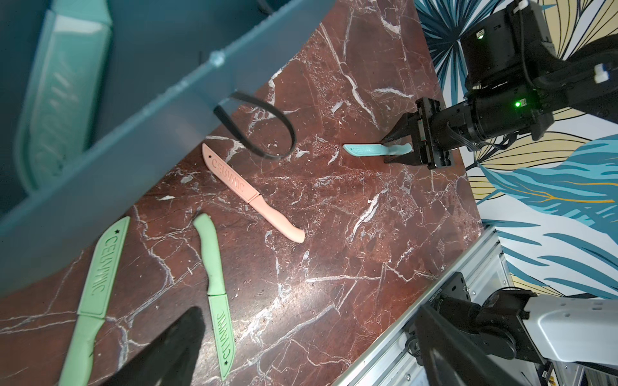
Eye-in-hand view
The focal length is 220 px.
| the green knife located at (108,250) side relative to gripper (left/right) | left |
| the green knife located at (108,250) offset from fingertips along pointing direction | 98 mm |
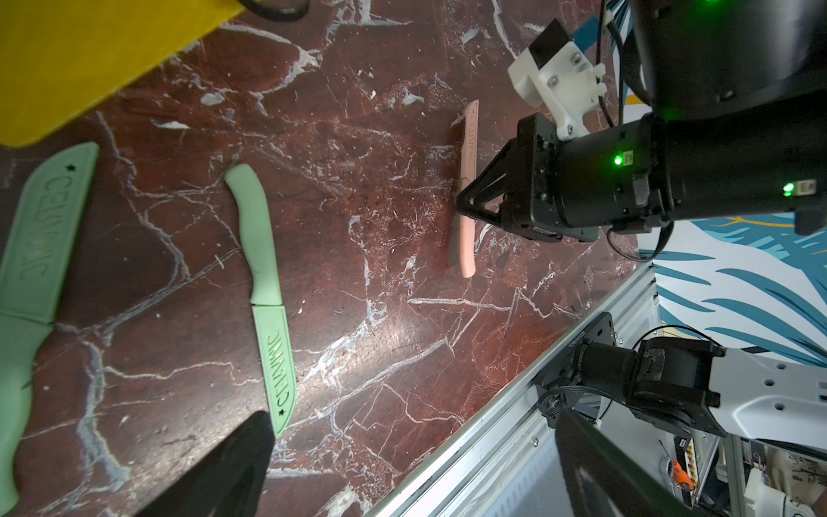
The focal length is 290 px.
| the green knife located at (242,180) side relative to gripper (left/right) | left |
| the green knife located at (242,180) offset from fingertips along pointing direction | 122 mm |
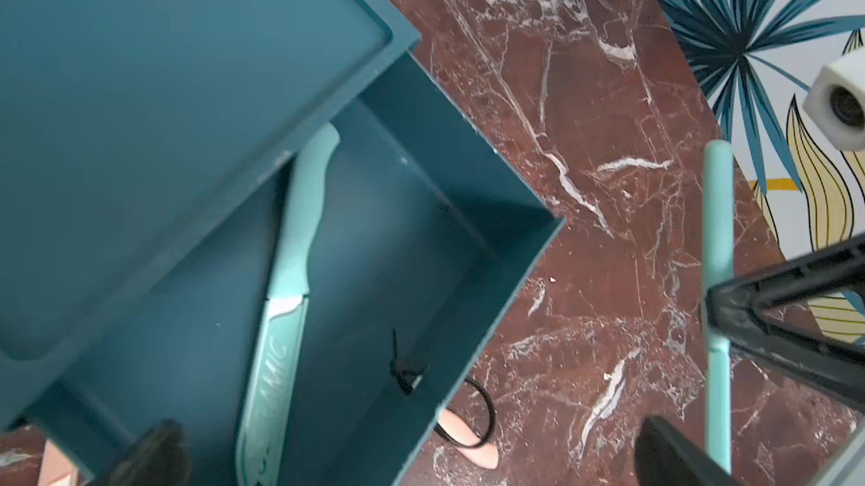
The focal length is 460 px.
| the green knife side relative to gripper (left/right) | left |
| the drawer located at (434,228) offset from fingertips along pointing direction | 152 mm |
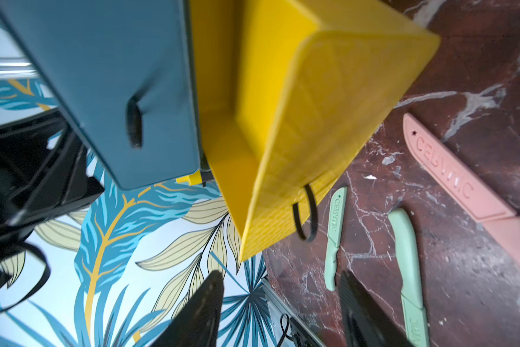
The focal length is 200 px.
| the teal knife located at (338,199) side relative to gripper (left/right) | right |
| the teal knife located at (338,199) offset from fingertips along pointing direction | 147 mm |
